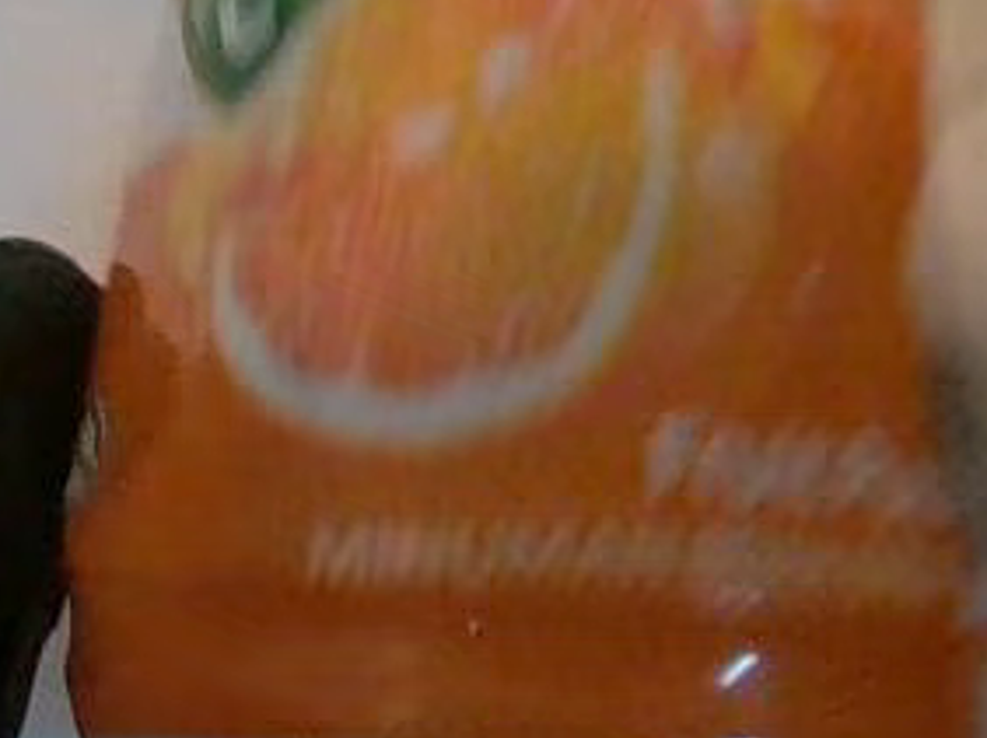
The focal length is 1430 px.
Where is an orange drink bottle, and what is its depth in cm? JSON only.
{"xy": [544, 127], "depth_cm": 7.9}
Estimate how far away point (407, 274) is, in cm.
7.6
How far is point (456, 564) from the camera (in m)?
0.071
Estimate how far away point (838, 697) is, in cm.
7.2
